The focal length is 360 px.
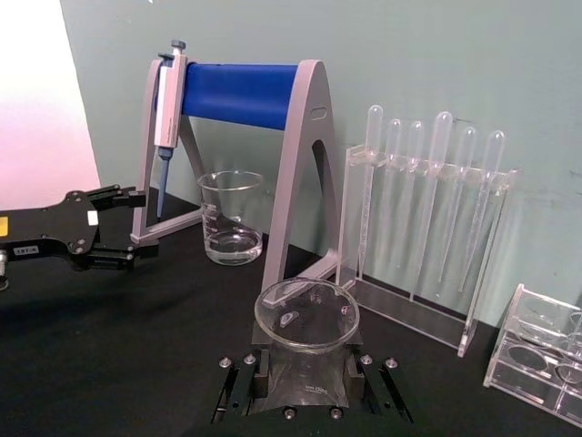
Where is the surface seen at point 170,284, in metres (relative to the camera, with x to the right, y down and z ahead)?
(-0.154, 0.086, 0.466)

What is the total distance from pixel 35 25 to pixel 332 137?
0.802 m

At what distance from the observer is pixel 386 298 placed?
0.431 metres

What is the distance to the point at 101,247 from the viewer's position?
0.327 meters

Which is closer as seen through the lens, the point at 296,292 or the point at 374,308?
the point at 296,292

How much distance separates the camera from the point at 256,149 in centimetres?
57.1

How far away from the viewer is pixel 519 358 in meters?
0.341

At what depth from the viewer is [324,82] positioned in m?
0.366

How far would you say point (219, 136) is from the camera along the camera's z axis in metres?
0.618

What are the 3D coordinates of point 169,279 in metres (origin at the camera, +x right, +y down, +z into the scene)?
(-0.159, 0.080, 0.477)

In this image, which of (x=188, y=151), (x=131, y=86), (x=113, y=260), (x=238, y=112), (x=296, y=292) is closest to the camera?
(x=296, y=292)

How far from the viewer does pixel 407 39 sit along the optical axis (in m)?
0.368

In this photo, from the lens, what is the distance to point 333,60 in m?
0.431

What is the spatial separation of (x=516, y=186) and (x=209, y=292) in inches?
14.14

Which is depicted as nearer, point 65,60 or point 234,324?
point 234,324

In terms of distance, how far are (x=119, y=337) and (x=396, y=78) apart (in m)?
0.407

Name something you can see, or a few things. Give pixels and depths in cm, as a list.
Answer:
- pipette (165, 101): 46.2 cm

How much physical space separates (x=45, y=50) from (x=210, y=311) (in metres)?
0.794
